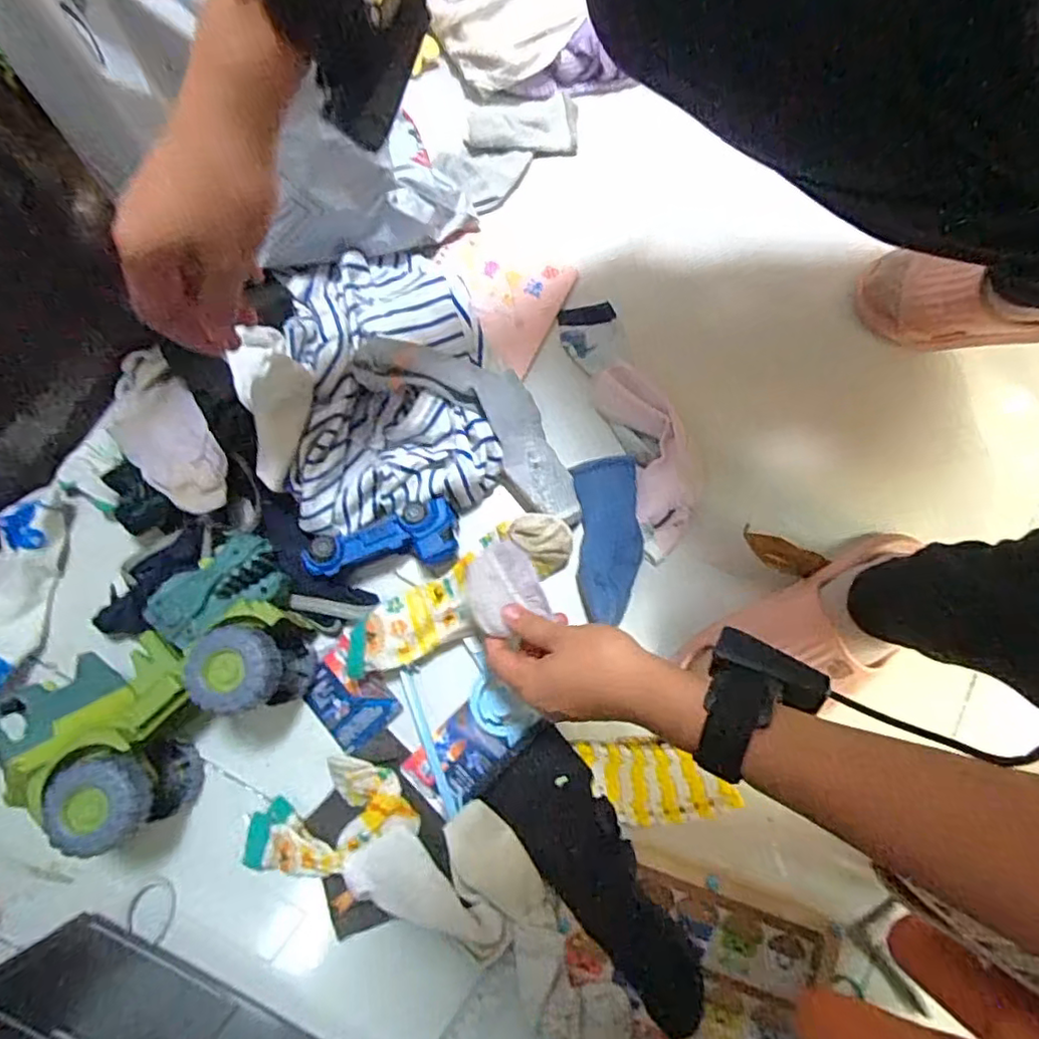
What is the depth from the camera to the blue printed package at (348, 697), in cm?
50.0
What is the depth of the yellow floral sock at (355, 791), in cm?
46.7
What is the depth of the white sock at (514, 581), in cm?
46.1
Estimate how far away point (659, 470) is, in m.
0.515
